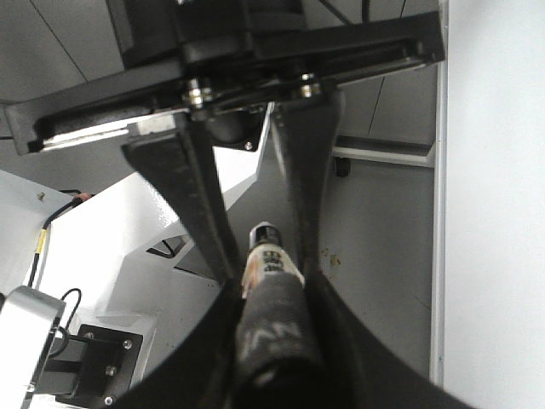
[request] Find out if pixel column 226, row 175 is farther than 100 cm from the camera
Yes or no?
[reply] No
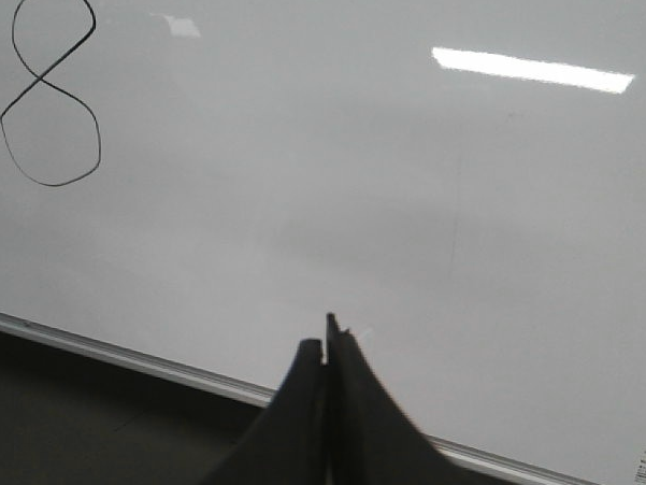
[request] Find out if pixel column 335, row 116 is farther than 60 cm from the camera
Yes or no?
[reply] No
